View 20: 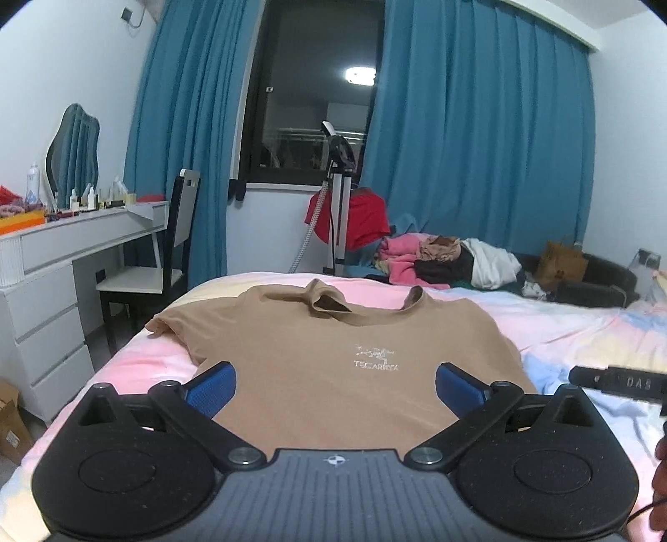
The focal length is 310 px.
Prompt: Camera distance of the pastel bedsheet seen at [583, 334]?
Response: 58.6 centimeters

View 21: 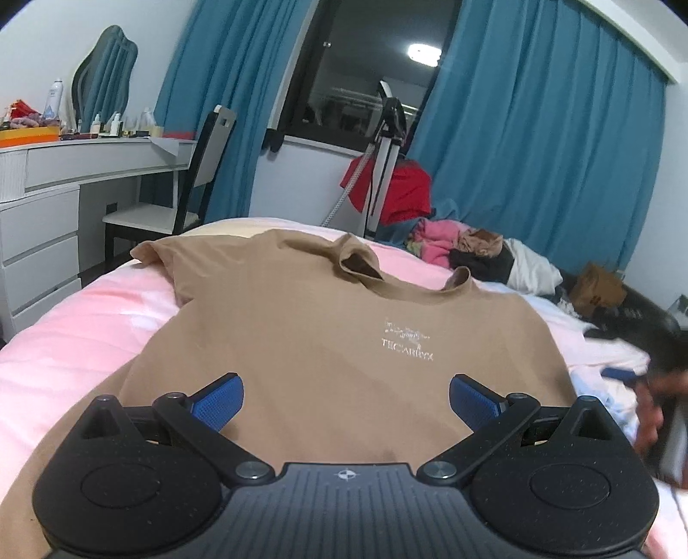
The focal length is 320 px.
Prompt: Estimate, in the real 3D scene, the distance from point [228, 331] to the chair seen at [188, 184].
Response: 111.3 centimeters

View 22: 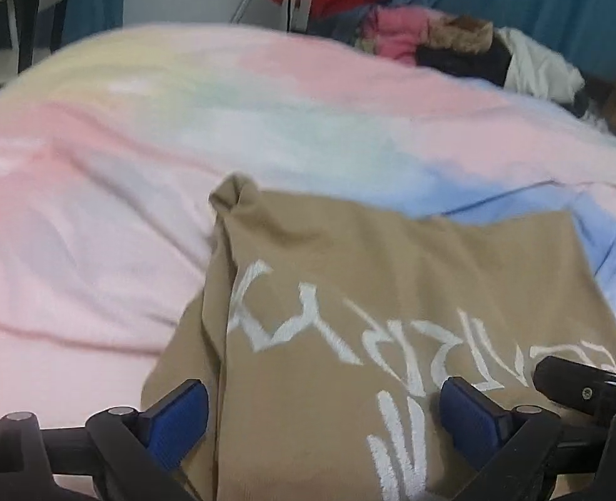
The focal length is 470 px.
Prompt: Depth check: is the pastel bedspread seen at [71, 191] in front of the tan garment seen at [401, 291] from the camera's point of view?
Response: No

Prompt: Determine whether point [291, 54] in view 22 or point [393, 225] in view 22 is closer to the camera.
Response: Point [393, 225] in view 22

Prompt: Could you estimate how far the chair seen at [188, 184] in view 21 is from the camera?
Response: 112.9 centimeters

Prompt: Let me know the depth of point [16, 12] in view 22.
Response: 135.0 centimeters

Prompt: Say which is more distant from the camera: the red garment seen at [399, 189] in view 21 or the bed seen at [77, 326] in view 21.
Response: The red garment

